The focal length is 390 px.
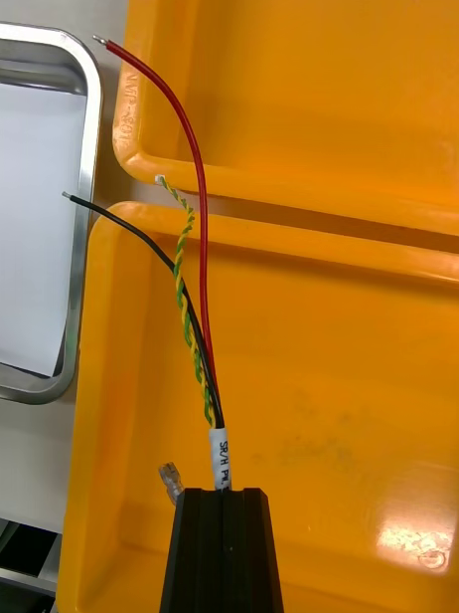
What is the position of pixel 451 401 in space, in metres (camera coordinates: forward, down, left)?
(0.286, 0.069, -0.162)

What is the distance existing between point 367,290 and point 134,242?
0.537 ft

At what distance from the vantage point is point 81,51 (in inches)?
9.69

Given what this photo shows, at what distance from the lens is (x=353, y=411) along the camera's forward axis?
0.967 feet

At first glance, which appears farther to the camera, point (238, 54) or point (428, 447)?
point (428, 447)

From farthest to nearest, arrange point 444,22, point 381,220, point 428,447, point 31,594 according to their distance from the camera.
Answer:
point 31,594 > point 428,447 > point 444,22 > point 381,220

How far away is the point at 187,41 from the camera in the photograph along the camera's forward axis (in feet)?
0.841

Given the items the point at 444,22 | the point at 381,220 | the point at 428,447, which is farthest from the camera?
the point at 428,447

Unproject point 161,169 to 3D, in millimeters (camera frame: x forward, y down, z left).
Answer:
(217, -76, 38)

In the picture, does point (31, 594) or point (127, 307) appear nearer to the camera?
point (127, 307)

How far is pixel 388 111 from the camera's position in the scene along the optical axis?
259 mm

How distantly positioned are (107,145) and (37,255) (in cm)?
9.9

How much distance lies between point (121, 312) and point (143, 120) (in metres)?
0.117

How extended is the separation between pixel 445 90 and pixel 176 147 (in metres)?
0.180

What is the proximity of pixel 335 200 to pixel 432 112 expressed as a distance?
11.3 centimetres

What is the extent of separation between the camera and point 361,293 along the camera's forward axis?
0.920 feet

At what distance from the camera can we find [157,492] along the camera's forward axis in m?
0.325

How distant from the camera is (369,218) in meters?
0.211

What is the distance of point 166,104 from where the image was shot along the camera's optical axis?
24.4cm

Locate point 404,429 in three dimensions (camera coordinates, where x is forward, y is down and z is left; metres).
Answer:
(0.293, 0.092, -0.131)

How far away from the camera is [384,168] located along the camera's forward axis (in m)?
0.265

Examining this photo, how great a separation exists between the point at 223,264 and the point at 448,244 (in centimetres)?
14.8
